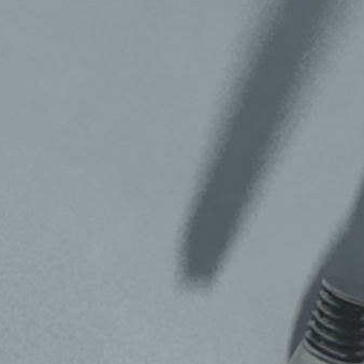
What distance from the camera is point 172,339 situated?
0.134 meters

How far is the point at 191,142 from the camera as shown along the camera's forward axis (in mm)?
128

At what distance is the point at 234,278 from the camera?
0.130m

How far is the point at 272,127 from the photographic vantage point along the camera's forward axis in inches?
4.94

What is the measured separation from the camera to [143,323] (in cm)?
13.4

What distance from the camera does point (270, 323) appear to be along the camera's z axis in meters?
0.130

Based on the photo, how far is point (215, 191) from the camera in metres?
0.129

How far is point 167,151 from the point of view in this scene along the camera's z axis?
0.424ft

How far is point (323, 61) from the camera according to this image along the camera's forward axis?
12.2 cm
